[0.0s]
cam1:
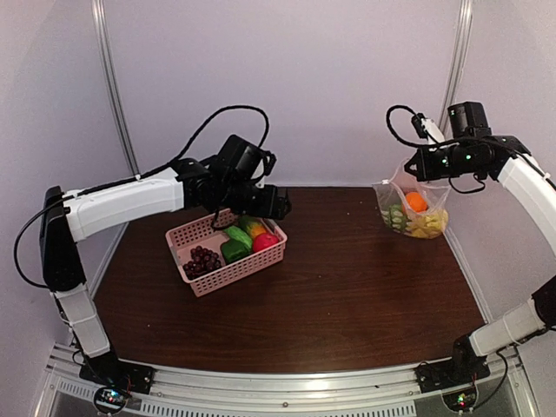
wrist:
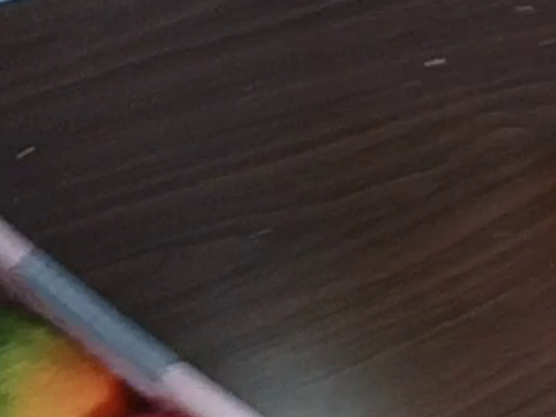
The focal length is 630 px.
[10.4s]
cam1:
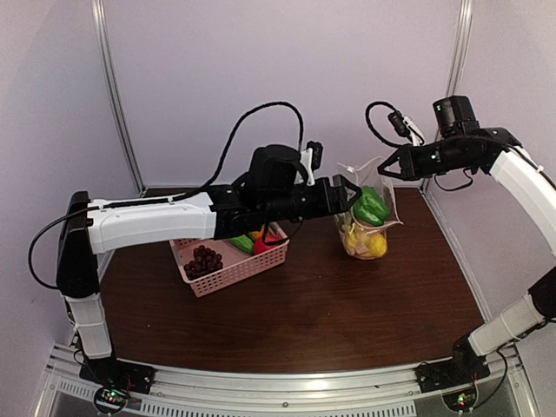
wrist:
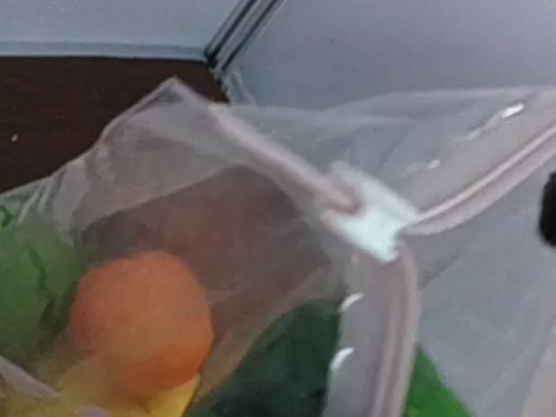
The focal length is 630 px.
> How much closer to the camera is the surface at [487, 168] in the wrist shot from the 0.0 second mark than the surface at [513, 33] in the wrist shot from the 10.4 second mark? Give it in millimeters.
145
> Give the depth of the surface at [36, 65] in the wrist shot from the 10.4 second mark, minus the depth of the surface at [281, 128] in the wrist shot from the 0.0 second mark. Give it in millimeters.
165
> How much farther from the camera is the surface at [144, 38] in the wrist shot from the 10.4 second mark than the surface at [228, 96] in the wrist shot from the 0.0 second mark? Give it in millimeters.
276
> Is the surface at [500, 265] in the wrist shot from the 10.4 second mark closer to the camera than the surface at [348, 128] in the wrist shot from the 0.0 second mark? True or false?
true
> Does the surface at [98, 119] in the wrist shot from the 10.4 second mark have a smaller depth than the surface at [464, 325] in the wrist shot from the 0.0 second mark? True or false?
false
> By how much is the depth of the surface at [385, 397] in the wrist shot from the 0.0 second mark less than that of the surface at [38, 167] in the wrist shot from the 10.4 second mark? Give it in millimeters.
168
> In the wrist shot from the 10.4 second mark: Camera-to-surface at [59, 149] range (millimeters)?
512
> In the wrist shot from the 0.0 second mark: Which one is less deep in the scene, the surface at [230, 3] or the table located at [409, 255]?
table located at [409, 255]
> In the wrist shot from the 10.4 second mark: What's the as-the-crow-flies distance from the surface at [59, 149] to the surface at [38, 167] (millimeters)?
29
